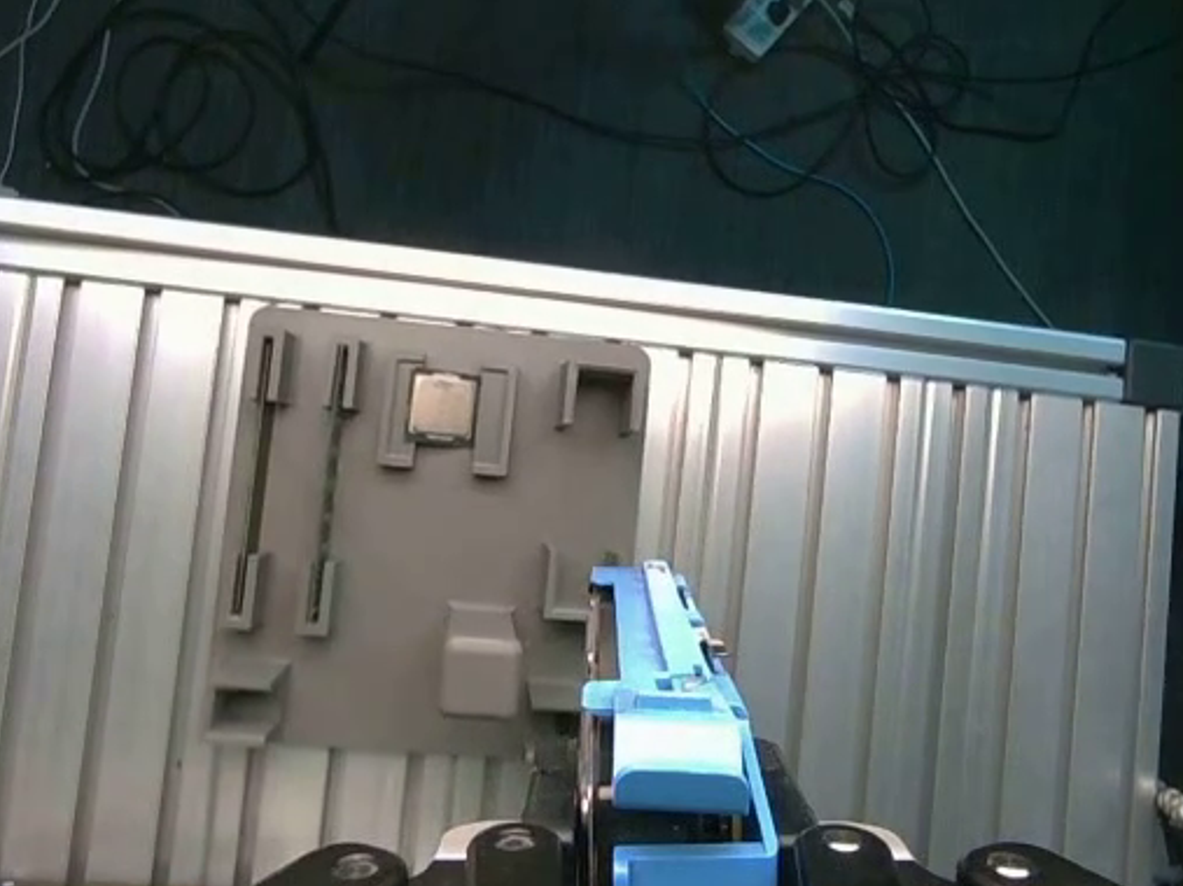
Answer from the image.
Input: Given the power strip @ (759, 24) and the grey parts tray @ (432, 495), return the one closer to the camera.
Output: The grey parts tray
